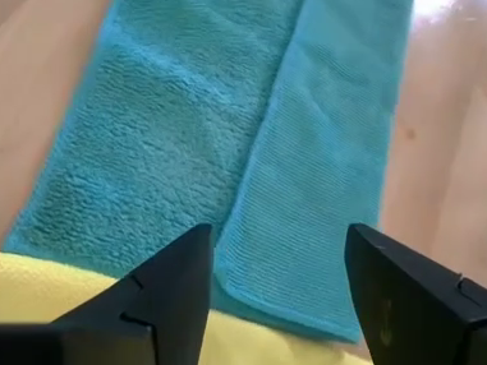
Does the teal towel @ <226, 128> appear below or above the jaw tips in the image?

Above.

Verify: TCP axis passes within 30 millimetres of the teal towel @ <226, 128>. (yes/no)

Yes.

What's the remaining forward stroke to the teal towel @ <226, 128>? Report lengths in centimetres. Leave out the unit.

11.8

